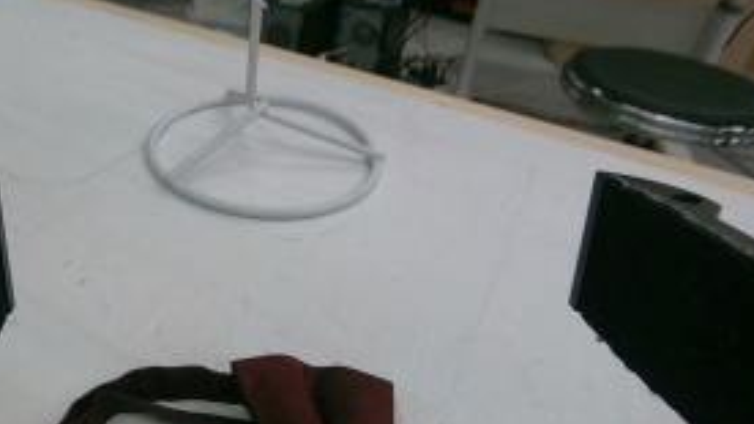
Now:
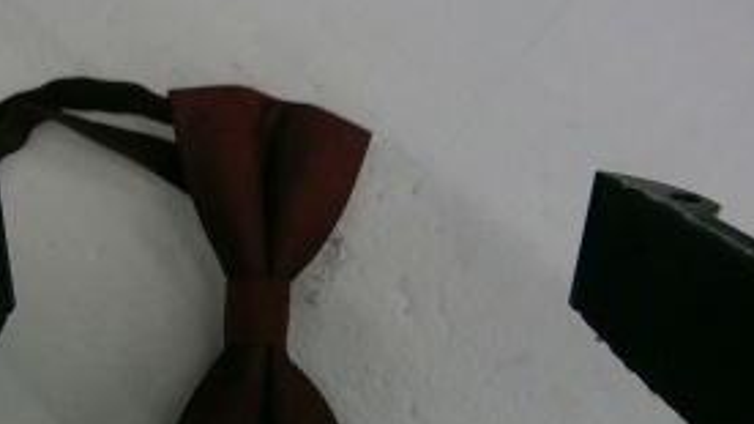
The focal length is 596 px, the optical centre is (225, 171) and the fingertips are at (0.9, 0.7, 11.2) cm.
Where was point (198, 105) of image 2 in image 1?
[256, 370]
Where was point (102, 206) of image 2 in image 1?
out of view
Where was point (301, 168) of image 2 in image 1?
[350, 412]
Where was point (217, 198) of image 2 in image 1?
out of view
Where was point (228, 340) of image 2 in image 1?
out of view
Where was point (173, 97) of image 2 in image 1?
[235, 366]
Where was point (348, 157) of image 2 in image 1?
[382, 401]
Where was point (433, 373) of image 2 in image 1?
out of view
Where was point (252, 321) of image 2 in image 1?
out of view
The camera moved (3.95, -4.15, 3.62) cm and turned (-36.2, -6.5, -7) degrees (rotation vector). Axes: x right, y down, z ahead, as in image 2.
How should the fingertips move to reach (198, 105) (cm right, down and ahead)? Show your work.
Same point in image 1: (256, 370)
Lens distortion: small
With the camera's turn undone = (256, 370) rotated by (36.2, 6.5, 7) degrees = (325, -12)
Disparity in x = 325 - 198 = 127 px
Pixels from centre = 325 - 225 = 100 px
Depth = (focal length · move right - pixels from centre · move ahead) / disparity = (596 · 3.95 - 100 · 3.62) / 127 = (2354.2 - 362) / 127 = 1992.2 / 127 = 15.7 cm
Right of the camera = (x - centre x) · depth / focal length = (198 - 225) · 15.7 / 596 = -0.7 cm
Down from the camera = (y - centre y) · depth / focal length = (105 - 171) · 15.7 / 596 = -1.7 cm
Offset = (right, down, depth) - fingertips = (-0.7, -1.7, 15.7) - (0.9, 0.7, 11.2) = (-1.6, -2.4, 4.5) cm
Would the fingertips close on that exact spot? no
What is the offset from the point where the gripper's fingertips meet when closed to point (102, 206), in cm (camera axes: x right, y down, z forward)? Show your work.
Same point in image 1: out of view, so can't triangulate
Depth by eye ≈ 17.0 cm
Right of the camera = (x - centre x) · depth / focal length = (102 - 225) · 17.0 / 596 = -3.5 cm
Down from the camera = (y - centre y) · depth / focal length = (206 - 171) · 17.0 / 596 = 1.0 cm
Offset = (right, down, depth) - fingertips = (-3.5, 1.0, 17.0) - (0.9, 0.7, 11.2) = (-4.4, 0.3, 5.8) cm
Would the fingertips close on that exact spot? no
